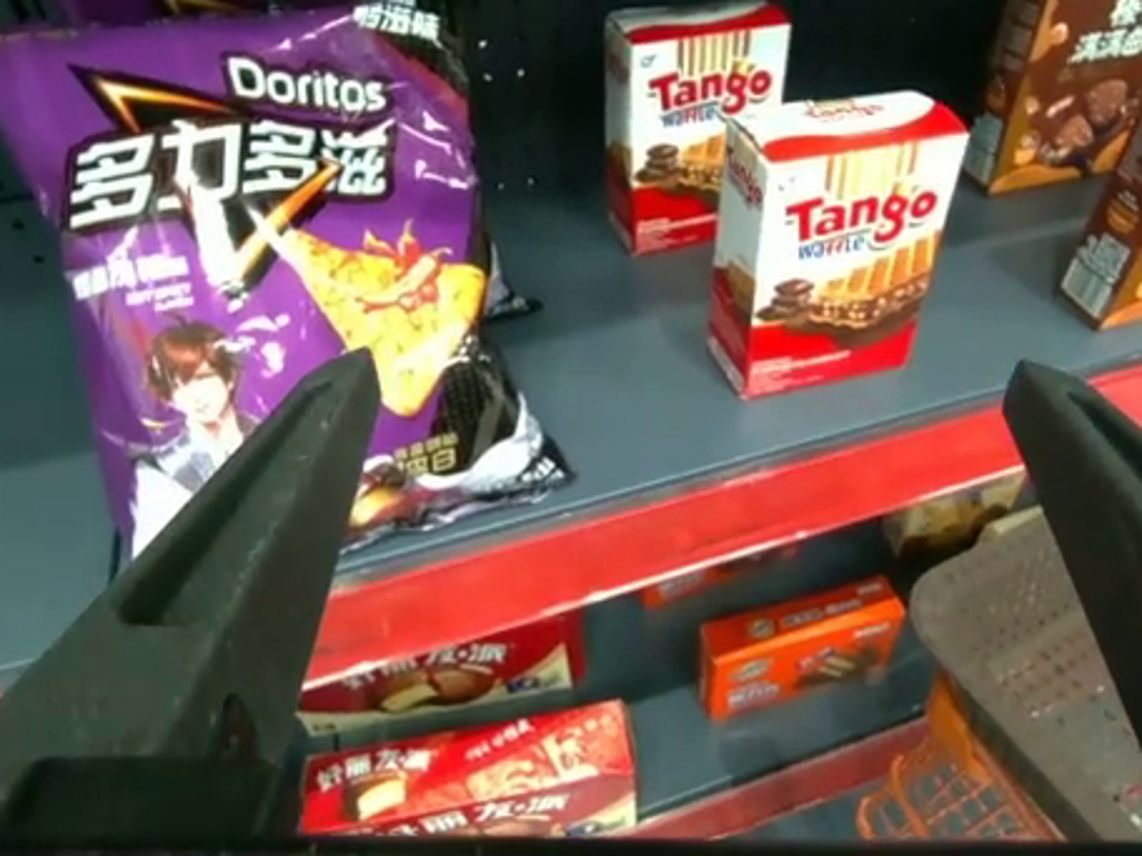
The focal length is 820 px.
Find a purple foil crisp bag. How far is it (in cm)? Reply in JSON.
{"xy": [239, 146], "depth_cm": 31.0}
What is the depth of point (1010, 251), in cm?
54.0
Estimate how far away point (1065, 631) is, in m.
0.486
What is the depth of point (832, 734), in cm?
74.6
